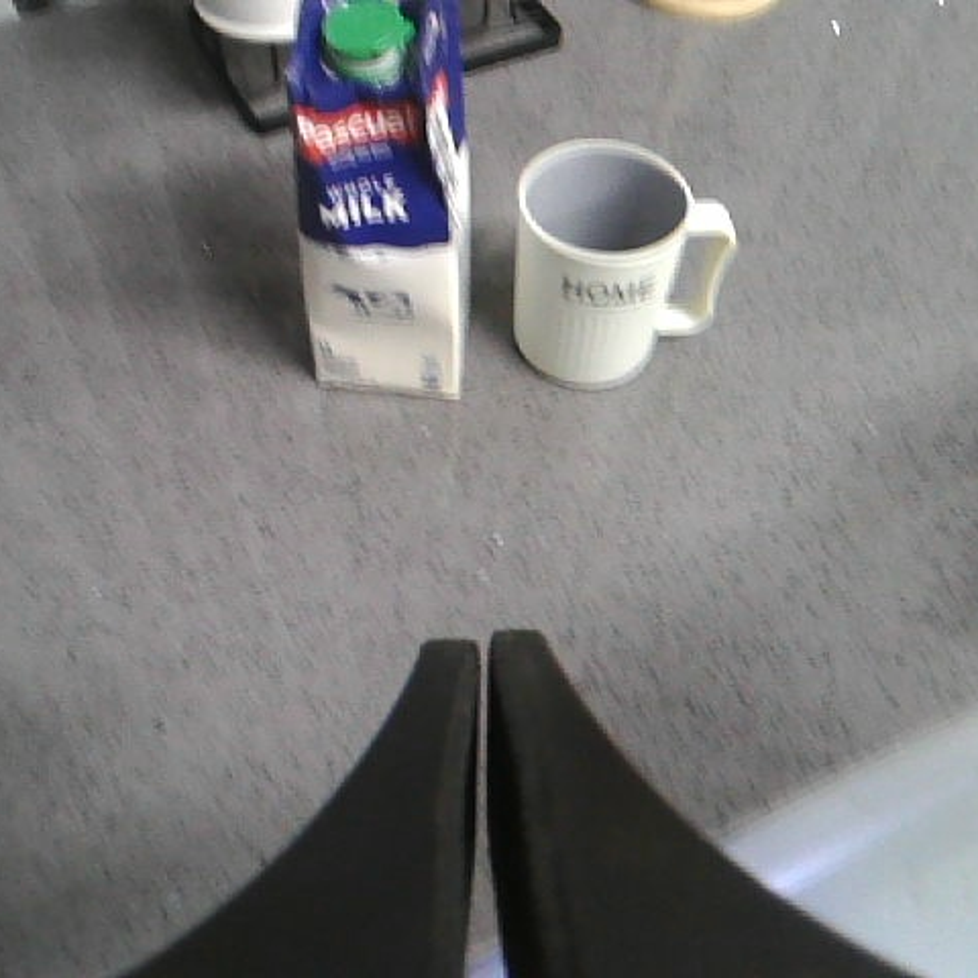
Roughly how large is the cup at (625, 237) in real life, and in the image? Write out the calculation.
Actual size ~ 11.9 cm
Opposite edges: (621, 381), (629, 145)
Size in the image = sqrt((629 - 621)**2 + (381 - 145)**2) = 236 px
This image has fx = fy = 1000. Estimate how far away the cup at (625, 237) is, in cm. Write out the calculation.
Depth = focal length * actual size / size in the image = 1000 * 11.9 / 236 = 50.4 cm
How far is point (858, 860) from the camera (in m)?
0.403
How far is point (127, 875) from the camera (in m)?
0.387
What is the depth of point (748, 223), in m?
0.609
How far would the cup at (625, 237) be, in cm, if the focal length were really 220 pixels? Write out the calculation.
Depth = focal length * actual size / size in the image = 220 * 11.9 / 236 = 11.1 cm
